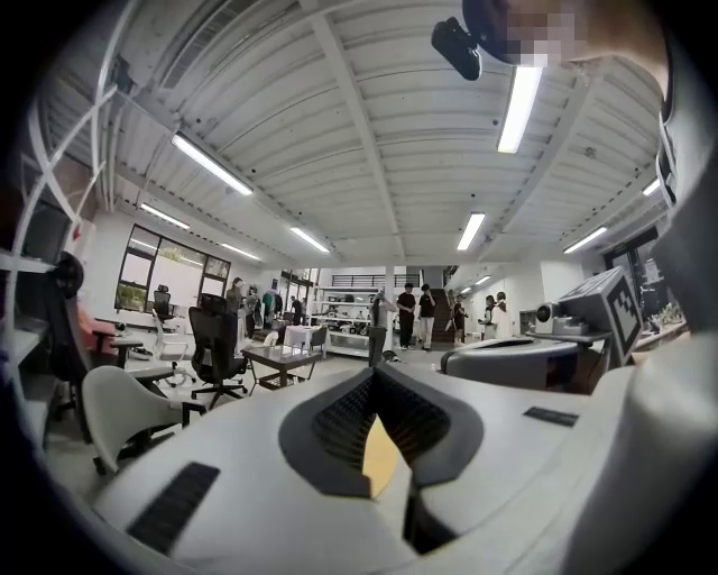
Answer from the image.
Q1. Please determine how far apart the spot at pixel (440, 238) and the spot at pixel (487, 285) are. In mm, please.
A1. 2980 millimetres.

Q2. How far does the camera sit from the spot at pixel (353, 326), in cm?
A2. 417.4 centimetres.

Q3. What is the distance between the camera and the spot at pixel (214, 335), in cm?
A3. 113.5 centimetres.

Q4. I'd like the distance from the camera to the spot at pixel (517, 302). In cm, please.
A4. 342.1 centimetres.

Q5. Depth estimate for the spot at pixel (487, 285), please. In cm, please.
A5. 480.1 centimetres.

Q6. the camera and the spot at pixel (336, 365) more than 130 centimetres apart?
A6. Yes.

